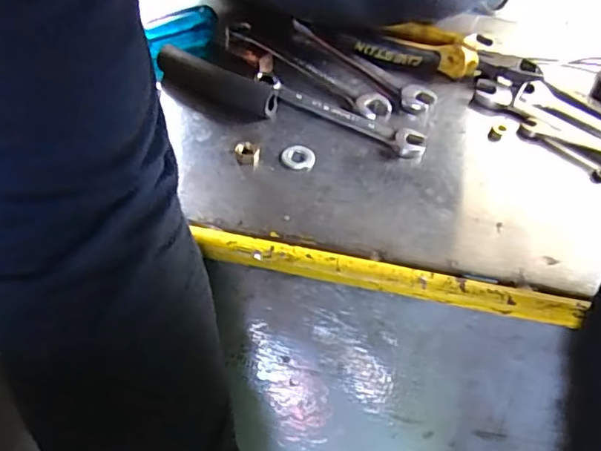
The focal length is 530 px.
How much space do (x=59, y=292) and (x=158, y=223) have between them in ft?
0.172

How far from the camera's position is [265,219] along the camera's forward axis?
1.043 feet

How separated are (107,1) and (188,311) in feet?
0.461

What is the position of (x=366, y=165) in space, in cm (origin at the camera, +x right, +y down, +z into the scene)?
(4.3, -4.0, 35.5)

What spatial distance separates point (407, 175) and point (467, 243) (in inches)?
2.46

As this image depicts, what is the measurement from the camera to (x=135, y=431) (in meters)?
0.229

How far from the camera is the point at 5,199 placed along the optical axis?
0.654 ft

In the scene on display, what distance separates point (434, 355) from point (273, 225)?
12.5 cm

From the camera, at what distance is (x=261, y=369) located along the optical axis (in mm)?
325

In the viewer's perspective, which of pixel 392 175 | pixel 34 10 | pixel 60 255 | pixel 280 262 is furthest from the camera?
pixel 392 175

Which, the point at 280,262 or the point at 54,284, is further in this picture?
the point at 280,262

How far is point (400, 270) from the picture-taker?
297mm

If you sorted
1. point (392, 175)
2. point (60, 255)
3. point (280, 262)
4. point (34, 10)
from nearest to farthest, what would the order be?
point (34, 10)
point (60, 255)
point (280, 262)
point (392, 175)

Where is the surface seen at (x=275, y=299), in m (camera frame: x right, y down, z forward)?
(-0.015, 0.045, 0.321)

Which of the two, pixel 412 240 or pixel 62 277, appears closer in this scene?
pixel 62 277

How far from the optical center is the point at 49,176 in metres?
0.196

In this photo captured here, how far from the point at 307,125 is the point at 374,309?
136 mm

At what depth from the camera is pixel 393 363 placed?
325 mm

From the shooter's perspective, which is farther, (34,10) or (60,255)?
(60,255)

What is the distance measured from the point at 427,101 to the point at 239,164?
0.152 m

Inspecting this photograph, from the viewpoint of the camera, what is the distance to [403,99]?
395 mm

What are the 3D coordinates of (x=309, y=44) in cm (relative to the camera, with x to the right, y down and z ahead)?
(0.7, -14.9, 44.2)

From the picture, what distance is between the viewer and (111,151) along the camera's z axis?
206 millimetres
